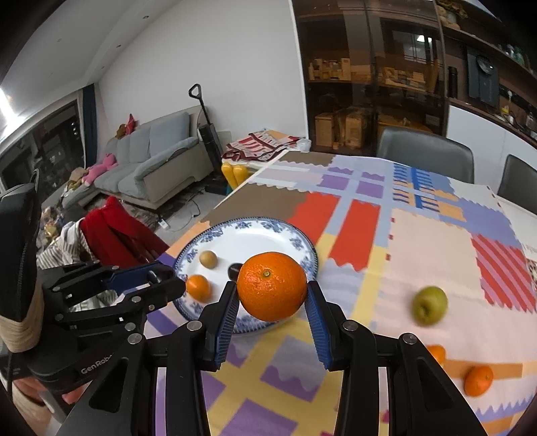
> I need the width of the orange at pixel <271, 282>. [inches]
Around 1.5 in
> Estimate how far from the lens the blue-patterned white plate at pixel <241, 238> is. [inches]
Around 13.8 in
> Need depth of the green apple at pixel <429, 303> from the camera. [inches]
Around 6.7 in
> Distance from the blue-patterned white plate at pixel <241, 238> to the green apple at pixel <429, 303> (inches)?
Around 11.7 in
